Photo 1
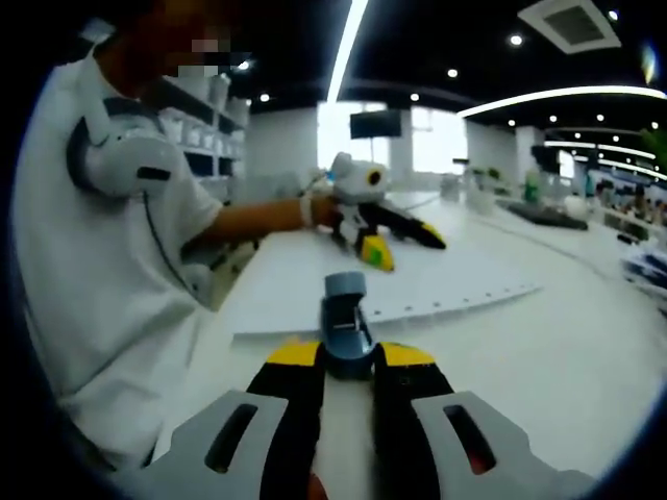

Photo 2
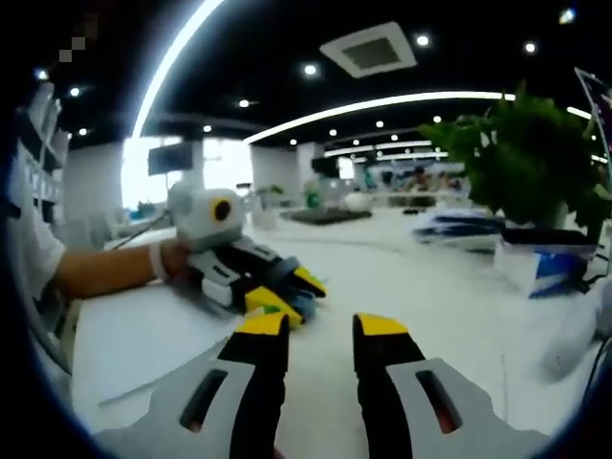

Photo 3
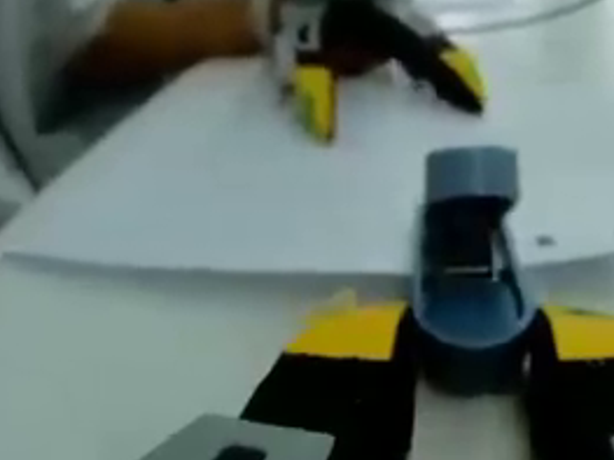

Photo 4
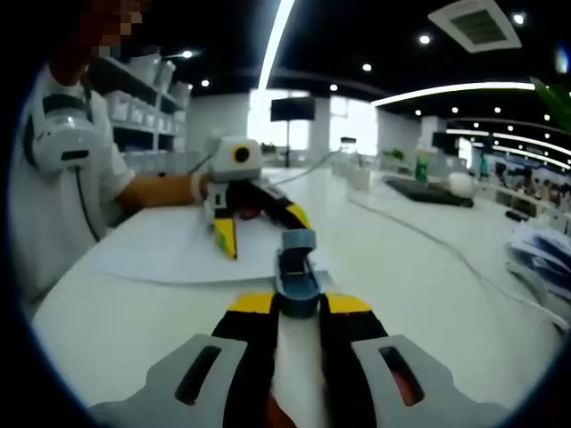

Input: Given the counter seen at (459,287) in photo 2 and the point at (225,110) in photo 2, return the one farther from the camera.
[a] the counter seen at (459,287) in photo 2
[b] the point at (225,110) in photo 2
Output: b
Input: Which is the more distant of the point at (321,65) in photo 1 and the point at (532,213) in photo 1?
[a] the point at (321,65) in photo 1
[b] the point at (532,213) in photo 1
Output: a
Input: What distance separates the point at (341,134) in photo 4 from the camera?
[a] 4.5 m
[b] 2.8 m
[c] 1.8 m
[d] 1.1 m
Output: a
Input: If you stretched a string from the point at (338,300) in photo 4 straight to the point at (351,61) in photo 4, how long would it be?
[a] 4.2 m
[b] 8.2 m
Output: a
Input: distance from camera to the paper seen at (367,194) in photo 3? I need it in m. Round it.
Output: 0.2 m.
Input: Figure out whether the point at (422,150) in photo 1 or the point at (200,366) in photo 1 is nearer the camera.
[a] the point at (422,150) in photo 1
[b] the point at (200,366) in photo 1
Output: b
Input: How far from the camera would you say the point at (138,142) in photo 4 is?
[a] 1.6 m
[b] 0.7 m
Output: a
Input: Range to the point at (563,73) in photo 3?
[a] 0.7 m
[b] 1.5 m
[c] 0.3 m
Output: c
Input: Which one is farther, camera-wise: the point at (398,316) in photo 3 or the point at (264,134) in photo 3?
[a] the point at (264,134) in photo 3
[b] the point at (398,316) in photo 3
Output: a
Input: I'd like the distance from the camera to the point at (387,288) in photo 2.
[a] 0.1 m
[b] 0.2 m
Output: b
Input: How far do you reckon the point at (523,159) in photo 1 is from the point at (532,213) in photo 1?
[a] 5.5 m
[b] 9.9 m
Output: a
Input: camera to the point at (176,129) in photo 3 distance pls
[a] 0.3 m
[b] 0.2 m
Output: a
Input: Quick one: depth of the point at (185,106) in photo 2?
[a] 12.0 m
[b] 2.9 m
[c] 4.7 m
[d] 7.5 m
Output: b
